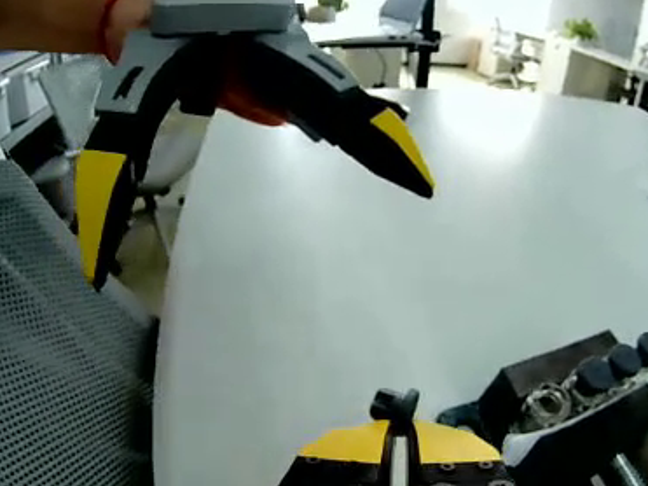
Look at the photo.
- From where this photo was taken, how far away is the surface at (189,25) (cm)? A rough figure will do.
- 16 centimetres.
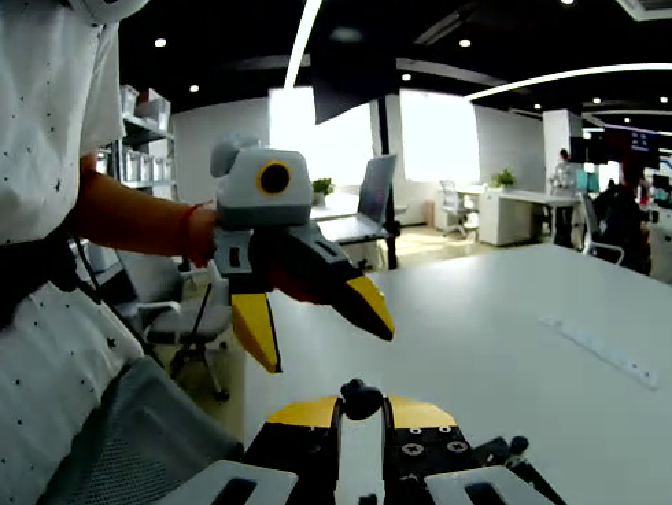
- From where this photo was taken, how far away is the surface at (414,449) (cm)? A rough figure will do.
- 6 centimetres.
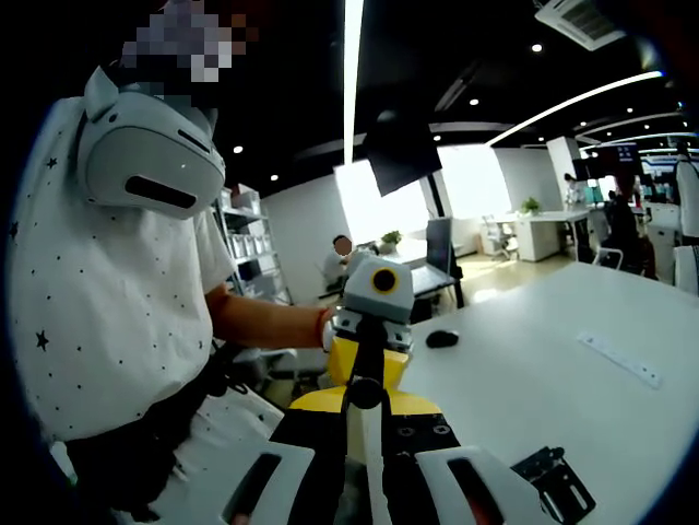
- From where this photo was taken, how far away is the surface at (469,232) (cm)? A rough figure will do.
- 457 centimetres.
